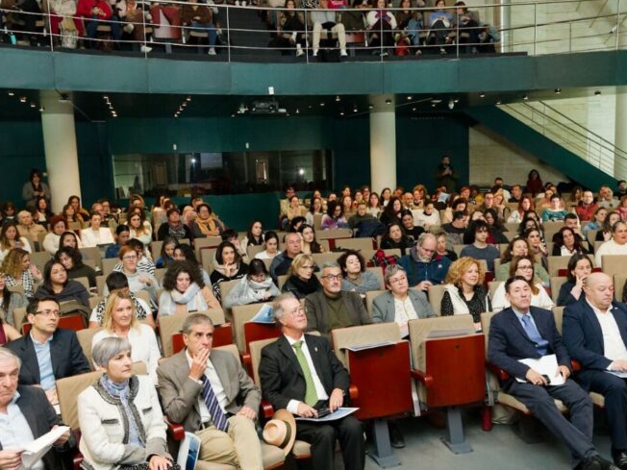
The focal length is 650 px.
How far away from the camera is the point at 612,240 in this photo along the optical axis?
7119mm

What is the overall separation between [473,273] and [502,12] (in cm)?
1209

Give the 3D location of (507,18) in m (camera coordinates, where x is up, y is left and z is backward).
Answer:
(5.16, -4.63, -15.54)

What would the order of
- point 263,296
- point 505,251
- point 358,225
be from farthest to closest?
point 358,225 > point 505,251 > point 263,296

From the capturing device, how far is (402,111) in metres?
16.4

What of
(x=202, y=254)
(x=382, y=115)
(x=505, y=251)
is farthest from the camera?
(x=382, y=115)

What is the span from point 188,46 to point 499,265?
22.8 ft

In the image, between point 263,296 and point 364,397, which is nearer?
point 364,397

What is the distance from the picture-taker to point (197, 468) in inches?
137

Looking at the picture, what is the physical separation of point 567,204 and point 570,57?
3067 mm

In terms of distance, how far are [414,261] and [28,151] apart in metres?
12.6

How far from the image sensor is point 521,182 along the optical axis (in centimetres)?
1866

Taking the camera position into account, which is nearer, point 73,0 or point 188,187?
point 73,0

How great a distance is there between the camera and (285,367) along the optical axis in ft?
13.3

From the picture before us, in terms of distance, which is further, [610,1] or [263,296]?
[610,1]

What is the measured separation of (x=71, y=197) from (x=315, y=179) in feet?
23.7

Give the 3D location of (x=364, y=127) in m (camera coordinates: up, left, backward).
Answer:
(2.93, -1.41, -17.85)

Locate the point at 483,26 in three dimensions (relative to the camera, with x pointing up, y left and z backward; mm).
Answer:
(3737, -3049, -11683)

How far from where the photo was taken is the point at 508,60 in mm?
11362

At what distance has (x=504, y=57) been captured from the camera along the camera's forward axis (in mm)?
11492

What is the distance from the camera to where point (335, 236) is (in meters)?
9.77

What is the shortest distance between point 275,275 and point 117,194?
34.7 feet

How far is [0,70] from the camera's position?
947cm
